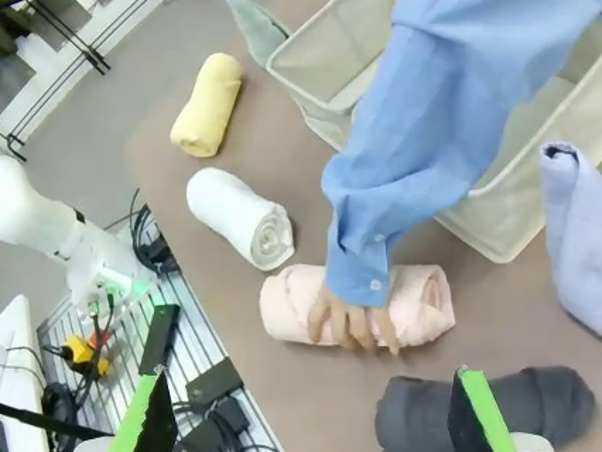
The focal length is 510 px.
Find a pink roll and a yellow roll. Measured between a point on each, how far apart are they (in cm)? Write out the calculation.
Pink roll: at (420, 307), depth ≈ 52.8 cm
Yellow roll: at (201, 126), depth ≈ 89.3 cm
Offset across the image ≈ 41.2 cm
Depth offset = 89.3 - 52.8 = 36.5 cm
Distance = √(offset across the image² + depth offset²) = √(41.2² + 36.5²) = 55.0 cm
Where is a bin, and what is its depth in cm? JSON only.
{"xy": [325, 64], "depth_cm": 79.6}
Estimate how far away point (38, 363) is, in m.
1.130
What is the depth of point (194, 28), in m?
3.299
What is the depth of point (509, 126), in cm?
63.6
